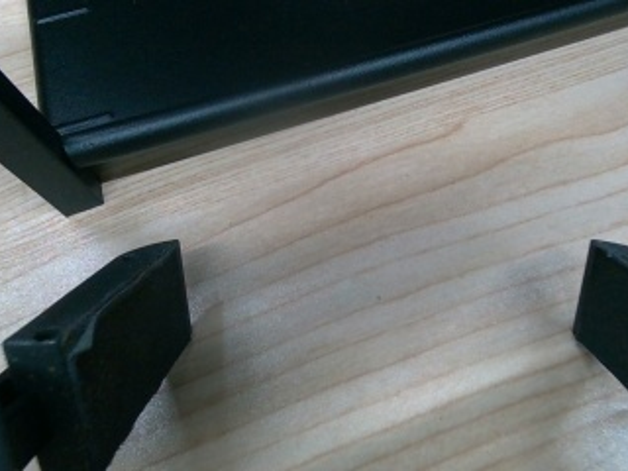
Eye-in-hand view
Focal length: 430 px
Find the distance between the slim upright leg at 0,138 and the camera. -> 118 mm
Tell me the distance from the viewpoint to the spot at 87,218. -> 153 mm
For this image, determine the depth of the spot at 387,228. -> 144 mm
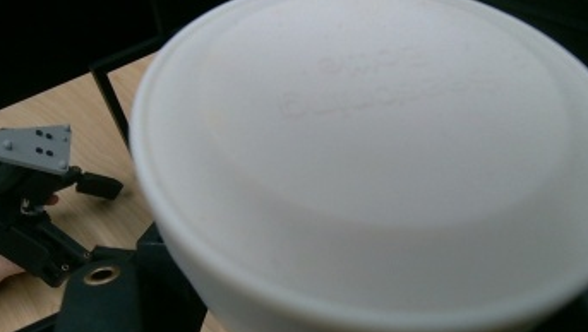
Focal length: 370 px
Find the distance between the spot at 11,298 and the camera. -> 306 mm
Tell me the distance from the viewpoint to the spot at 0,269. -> 278 mm
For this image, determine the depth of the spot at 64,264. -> 273 mm
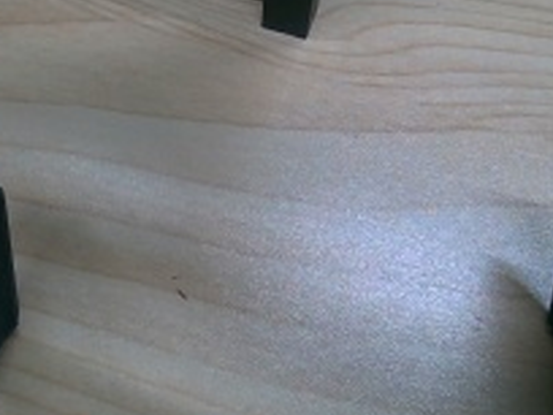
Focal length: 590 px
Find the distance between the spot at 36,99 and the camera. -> 132 mm
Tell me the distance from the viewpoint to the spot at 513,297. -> 123 mm
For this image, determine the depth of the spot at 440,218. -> 127 mm
